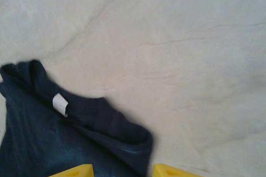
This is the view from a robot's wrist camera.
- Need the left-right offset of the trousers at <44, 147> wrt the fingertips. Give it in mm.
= left 102
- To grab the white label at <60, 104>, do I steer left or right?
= left
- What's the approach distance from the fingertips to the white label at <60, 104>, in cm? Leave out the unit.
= 13.7
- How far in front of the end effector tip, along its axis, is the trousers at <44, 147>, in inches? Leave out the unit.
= 4.7
